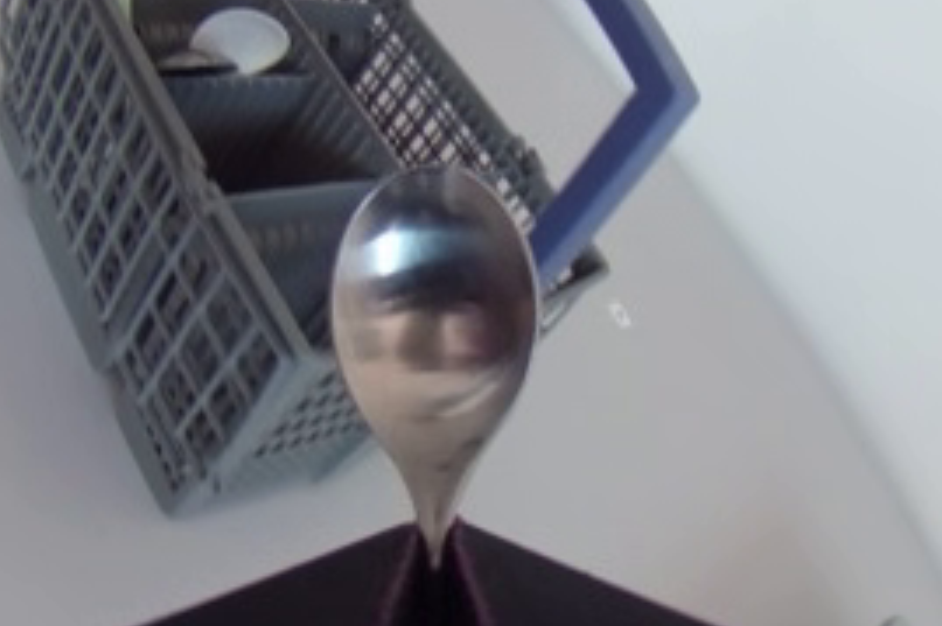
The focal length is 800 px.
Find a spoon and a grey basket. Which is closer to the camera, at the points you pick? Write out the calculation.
Spoon: pixel (432, 295), depth ≈ 10.4 cm
Grey basket: pixel (169, 278), depth ≈ 21.9 cm
Compare the depths: 10.4 < 21.9
Closer to the camera: spoon
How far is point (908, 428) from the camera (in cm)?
64.5
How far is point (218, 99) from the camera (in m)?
0.25
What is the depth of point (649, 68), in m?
0.18
